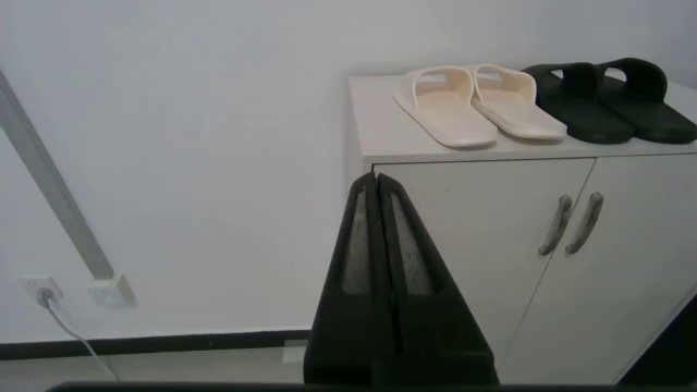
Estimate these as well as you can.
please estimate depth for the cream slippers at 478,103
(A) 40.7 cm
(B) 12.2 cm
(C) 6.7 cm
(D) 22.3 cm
A
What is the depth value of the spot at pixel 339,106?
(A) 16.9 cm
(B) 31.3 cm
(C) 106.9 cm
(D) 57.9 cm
D
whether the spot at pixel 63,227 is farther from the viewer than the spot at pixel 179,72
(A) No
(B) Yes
B
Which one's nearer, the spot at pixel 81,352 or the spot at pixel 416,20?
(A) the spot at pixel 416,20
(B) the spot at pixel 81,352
A
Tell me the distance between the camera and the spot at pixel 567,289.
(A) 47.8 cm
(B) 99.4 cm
A
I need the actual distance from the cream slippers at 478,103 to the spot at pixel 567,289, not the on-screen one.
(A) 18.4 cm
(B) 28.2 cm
B
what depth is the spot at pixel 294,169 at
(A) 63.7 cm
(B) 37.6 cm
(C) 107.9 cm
A
